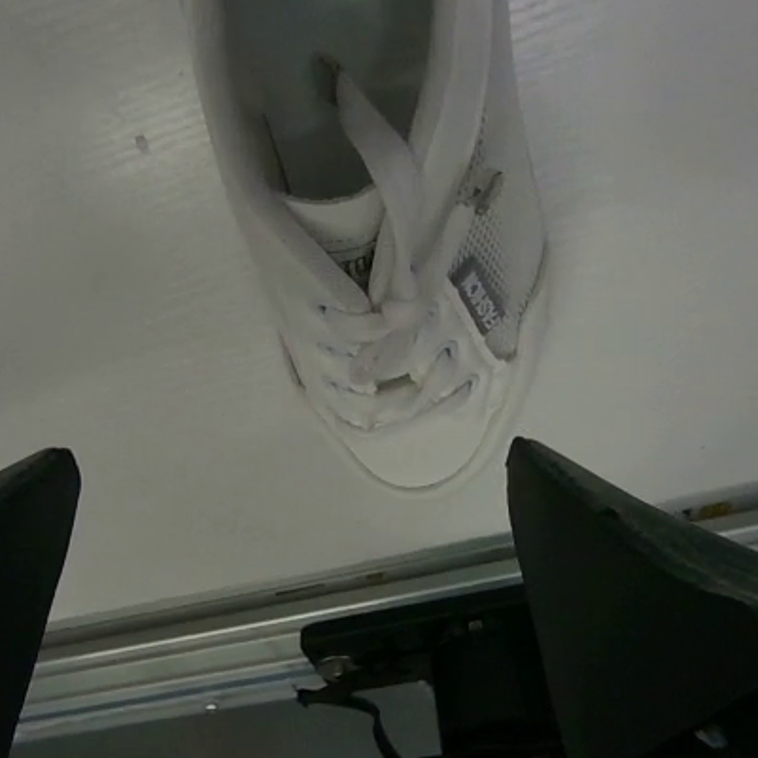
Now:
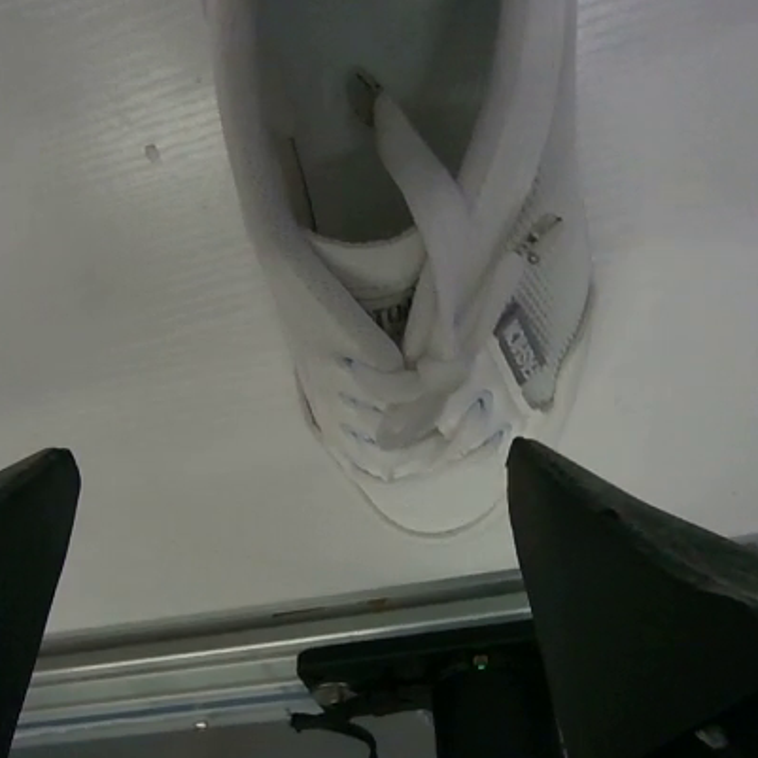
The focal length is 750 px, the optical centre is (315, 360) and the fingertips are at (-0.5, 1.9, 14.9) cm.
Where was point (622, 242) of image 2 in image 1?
[576, 207]
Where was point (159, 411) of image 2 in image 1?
[158, 393]
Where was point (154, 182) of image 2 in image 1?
[144, 170]
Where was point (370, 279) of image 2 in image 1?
[337, 233]
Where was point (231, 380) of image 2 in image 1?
[225, 358]
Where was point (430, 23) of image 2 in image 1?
[380, 10]
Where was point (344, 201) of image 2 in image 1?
[314, 169]
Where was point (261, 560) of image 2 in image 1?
[262, 536]
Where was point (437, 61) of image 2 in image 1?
[390, 43]
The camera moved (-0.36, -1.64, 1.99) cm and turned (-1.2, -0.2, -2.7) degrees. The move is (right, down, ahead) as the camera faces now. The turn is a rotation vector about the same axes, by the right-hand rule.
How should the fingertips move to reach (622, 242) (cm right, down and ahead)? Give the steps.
Same point in image 1: (576, 207)
Lens distortion: small
Without the rotation = (576, 207) rotated by (1.2, 0.2, 2.7) degrees = (587, 203)
Parallax in y = 203 - 242 = -39 px
Pixels from centre = 203 - 360 = -157 px
Depth = (focal length * move down - pixels from centre * move ahead) / parallax = (750 * (-1.64) - (-157) * 1.99) / (-39) = (-1230 - (-312.43)) / (-39) = -917.57 / (-39) = 23.5 cm
Right of the camera = (x - centre x) * depth / focal length = (622 - 315) * 23.5 / 750 = 9.6 cm
Down from the camera = (y - centre y) * depth / focal length = (242 - 360) * 23.5 / 750 = -3.7 cm
Offset = (right, down, depth) - fingertips = (9.6, -3.7, 23.5) - (-0.5, 1.9, 14.9) = (10.1, -5.6, 8.6) cm
Between the fingers? no
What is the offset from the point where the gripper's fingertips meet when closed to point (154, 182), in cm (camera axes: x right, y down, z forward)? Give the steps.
Same point in image 1: (144, 170)
Lens distortion: small
Without the rotation = (144, 170) rotated by (1.2, 0.2, 2.7) degrees = (155, 146)
Parallax in y = 146 - 182 = -36 px
Pixels from centre = 146 - 360 = -214 px
Depth = (focal length * move down - pixels from centre * move ahead) / parallax = (750 * (-1.64) - (-214) * 1.99) / (-36) = (-1230 - (-425.86)) / (-36) = -804.14 / (-36) = 22.3 cm
Right of the camera = (x - centre x) * depth / focal length = (154 - 315) * 22.3 / 750 = -4.8 cm
Down from the camera = (y - centre y) * depth / focal length = (182 - 360) * 22.3 / 750 = -5.3 cm
Offset = (right, down, depth) - fingertips = (-4.8, -5.3, 22.3) - (-0.5, 1.9, 14.9) = (-4.3, -7.2, 7.4) cm
Between the fingers? no
